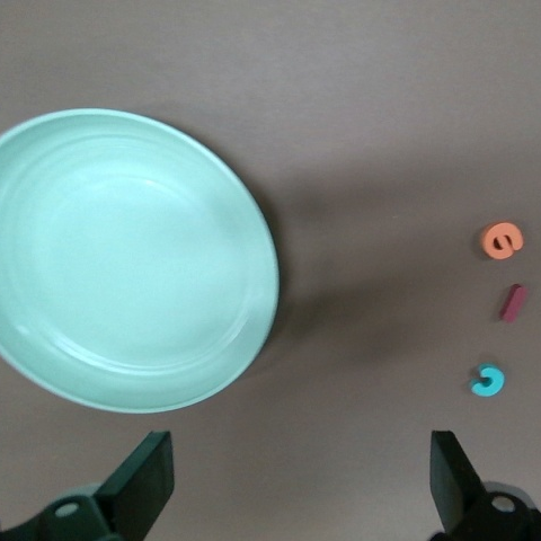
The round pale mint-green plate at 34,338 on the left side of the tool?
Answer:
Yes
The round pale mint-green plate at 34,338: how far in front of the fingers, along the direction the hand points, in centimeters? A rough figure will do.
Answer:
13 cm
